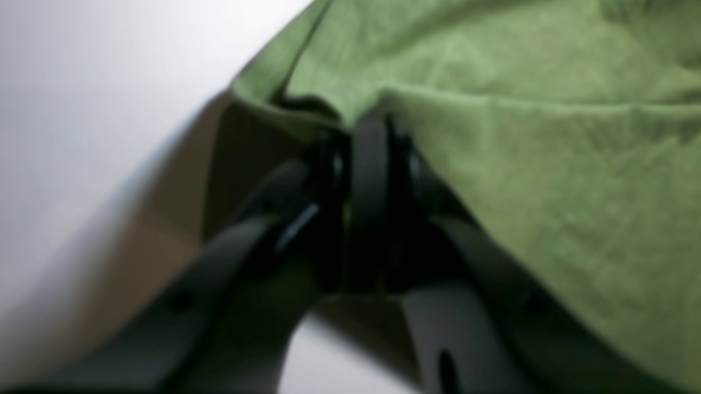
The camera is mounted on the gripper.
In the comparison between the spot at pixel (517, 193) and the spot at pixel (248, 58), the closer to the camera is the spot at pixel (248, 58).
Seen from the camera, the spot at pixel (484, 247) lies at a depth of 0.077 meters.
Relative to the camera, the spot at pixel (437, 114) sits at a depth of 0.202 meters.
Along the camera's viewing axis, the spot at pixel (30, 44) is 0.139 meters out.
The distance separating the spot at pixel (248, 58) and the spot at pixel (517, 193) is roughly 0.155 meters.
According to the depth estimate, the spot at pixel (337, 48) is 0.184 meters from the camera.
